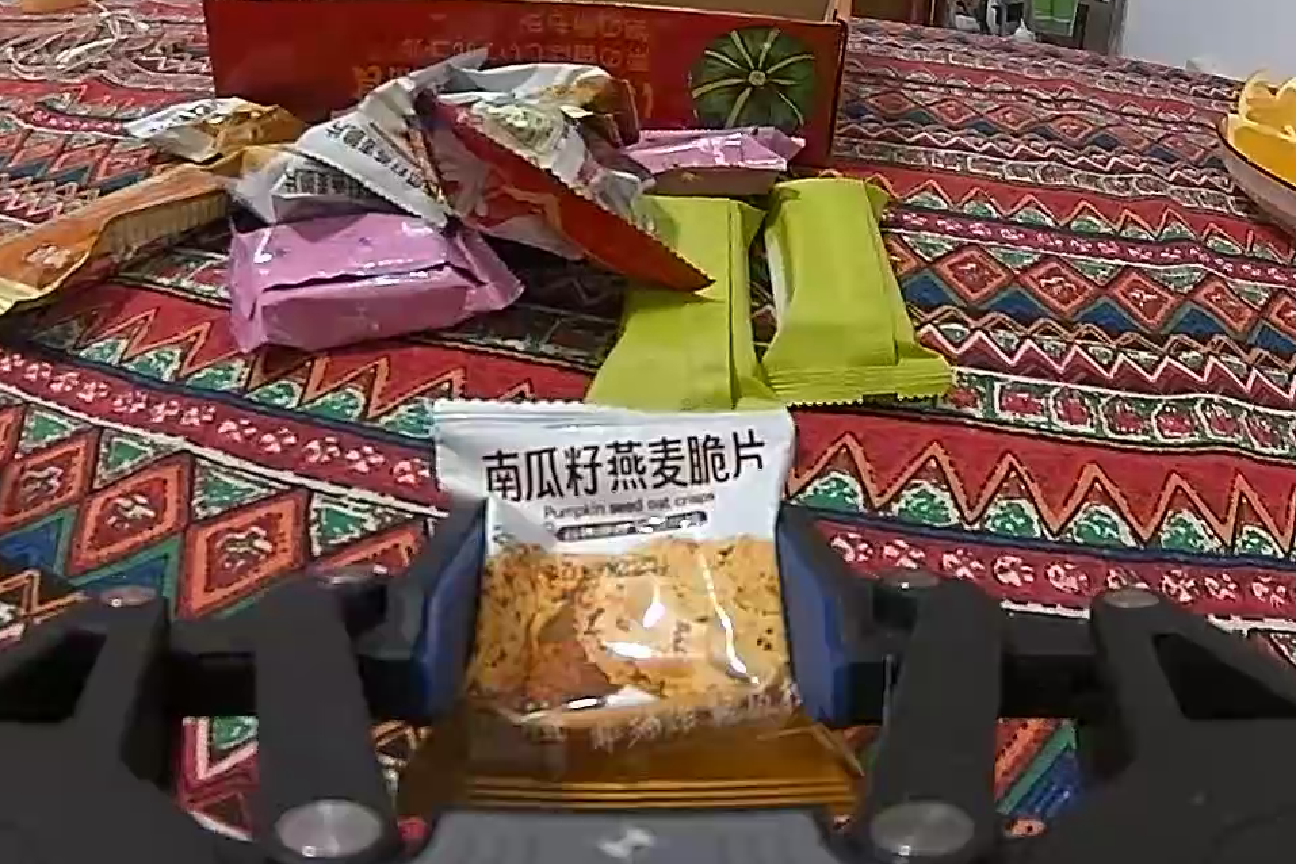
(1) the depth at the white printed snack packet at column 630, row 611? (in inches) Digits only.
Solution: 5
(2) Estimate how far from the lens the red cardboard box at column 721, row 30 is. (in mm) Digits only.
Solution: 440
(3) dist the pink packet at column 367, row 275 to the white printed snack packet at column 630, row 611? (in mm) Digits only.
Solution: 209
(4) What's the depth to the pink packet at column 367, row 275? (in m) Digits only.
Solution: 0.32
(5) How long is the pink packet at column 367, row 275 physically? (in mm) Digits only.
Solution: 89
